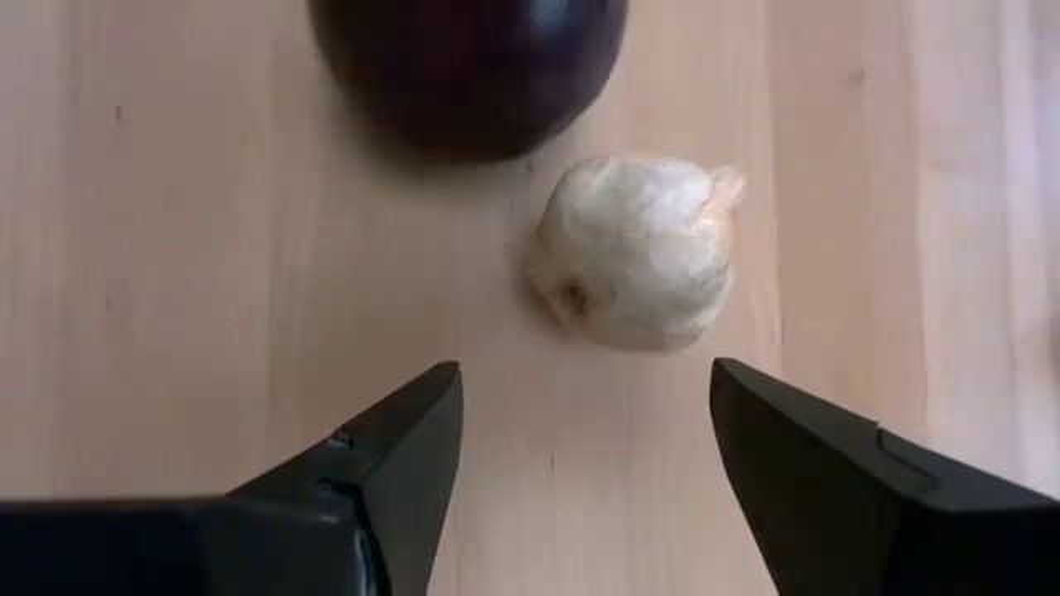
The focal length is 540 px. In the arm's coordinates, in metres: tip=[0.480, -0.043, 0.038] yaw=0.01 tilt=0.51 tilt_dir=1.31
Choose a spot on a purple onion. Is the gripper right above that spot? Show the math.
Purple onion: at (467, 68)
Spot straight below the gripper: (549, 387)
Error right in the picture ≈ -0.023 m
Error up in the picture ≈ 0.061 m
Picture right, in the arm's axes = (cos(yaw), sin(yaw)) = (cos(0.01), sin(0.01)) = (1.000, 0.010)
Picture up, in the arm's axes = (-sin(yaw), cos(yaw)) = (-0.010, 1.000)
Move = error right × picture right + error up × picture up = -0.023 × (1.000, 0.010) + 0.061 × (-0.010, 1.000) = (-0.024, 0.061) m
Goal = tip + move = (0.480, -0.043) + (-0.024, 0.061) = (0.456, 0.018) m
Distance to move = √((-0.024)² + 0.061²) = 0.066 m
Lined up (within 0.02 m)? 0.066 ≥ 0.02, so no
